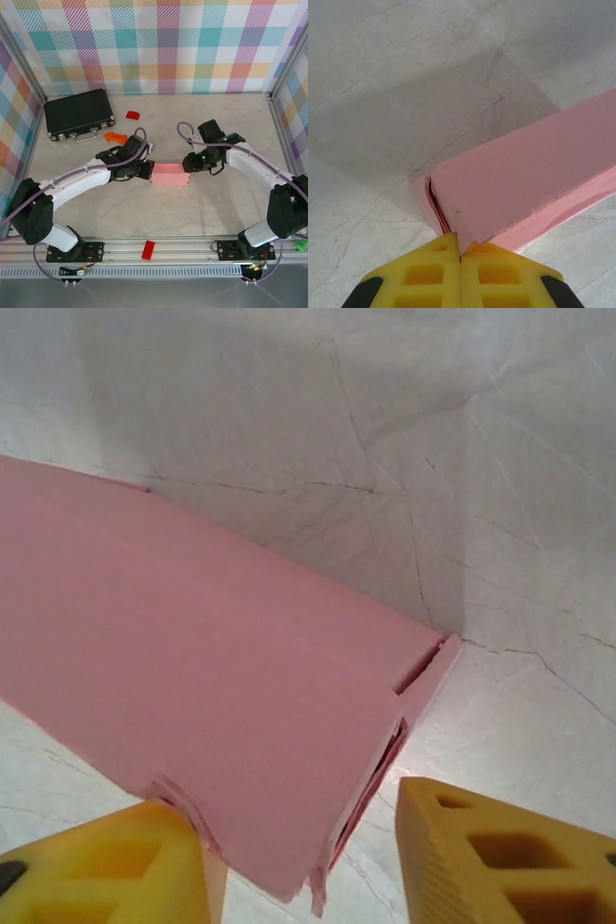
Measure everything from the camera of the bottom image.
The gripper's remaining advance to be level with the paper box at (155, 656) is 14 millimeters.
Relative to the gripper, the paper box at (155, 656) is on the left.
